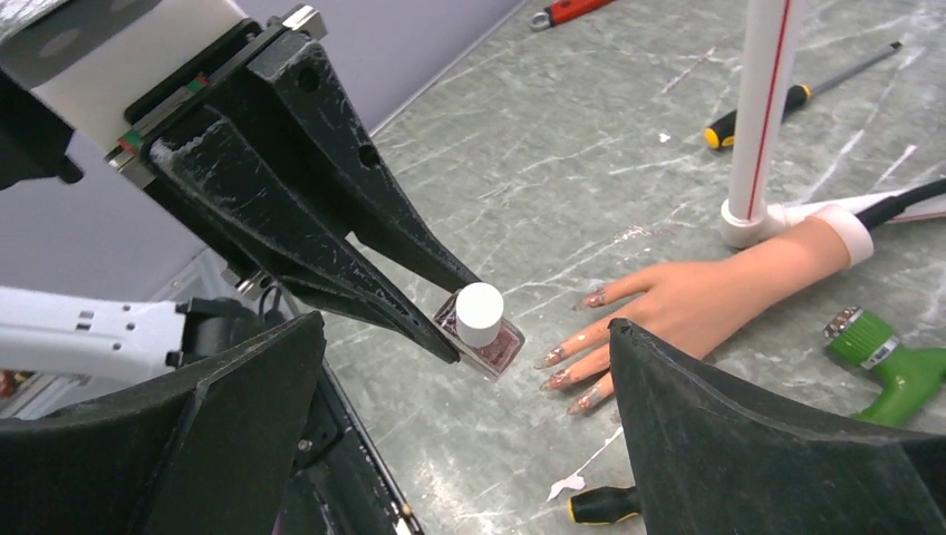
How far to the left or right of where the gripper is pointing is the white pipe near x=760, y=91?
16.6 centimetres to the right, approximately.

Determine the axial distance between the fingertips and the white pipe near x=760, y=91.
Around 17.4 centimetres to go.

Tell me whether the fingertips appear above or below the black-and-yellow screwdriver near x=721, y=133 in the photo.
The fingertips appear below the black-and-yellow screwdriver near x=721, y=133 in the photo.

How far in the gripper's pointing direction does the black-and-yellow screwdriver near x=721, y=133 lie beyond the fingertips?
Around 31.5 centimetres to go.

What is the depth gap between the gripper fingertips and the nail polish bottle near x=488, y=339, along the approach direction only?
About 0.8 centimetres, forward only.

